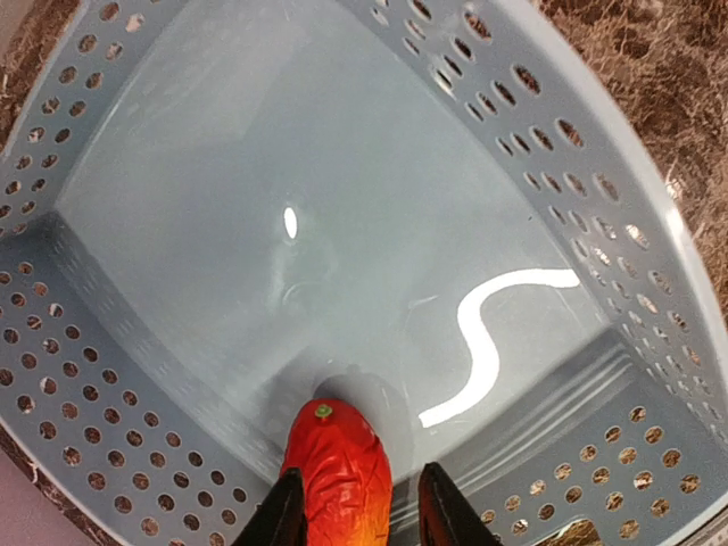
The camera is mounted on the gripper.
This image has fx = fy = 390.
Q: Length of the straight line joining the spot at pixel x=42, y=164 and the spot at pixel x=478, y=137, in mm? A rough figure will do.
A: 187mm
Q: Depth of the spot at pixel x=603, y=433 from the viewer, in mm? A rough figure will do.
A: 139mm
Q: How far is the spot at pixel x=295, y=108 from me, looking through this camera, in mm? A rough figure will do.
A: 140mm
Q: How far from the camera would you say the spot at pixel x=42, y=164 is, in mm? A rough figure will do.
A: 134mm
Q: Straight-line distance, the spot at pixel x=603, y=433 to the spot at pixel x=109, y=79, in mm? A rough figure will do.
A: 266mm
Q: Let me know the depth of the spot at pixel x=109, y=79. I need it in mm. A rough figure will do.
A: 131mm
